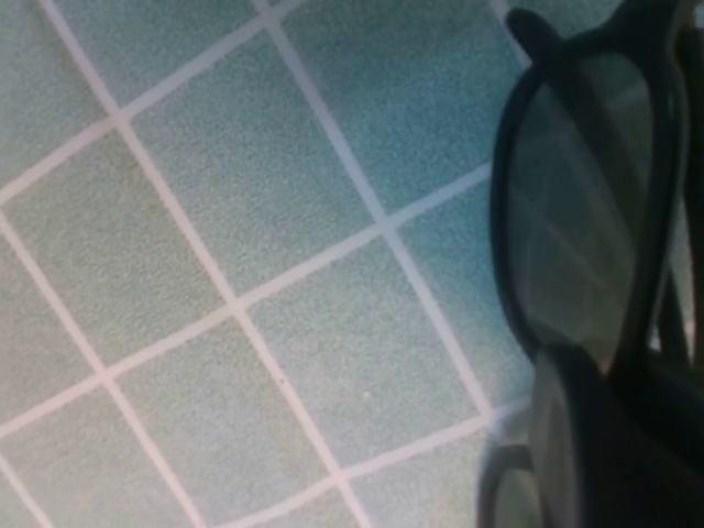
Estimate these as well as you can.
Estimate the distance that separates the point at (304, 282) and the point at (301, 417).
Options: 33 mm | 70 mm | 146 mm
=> 33 mm
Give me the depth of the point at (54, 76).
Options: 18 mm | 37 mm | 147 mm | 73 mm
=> 147 mm
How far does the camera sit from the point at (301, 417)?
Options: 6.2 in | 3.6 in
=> 6.2 in
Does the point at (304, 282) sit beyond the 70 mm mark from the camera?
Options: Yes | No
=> Yes
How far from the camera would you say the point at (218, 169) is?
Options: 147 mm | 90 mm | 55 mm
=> 147 mm
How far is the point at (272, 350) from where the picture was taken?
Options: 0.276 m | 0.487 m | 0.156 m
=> 0.156 m
